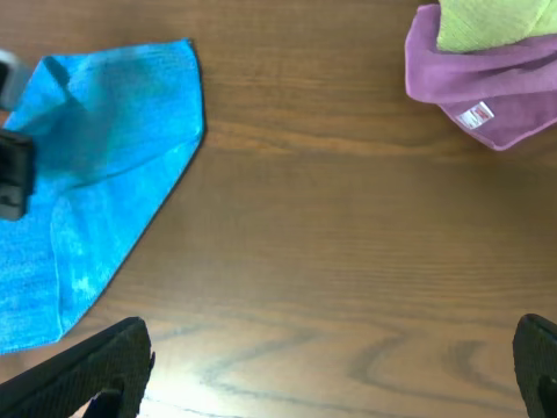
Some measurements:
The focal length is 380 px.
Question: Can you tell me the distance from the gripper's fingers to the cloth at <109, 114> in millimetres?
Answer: 414 millimetres

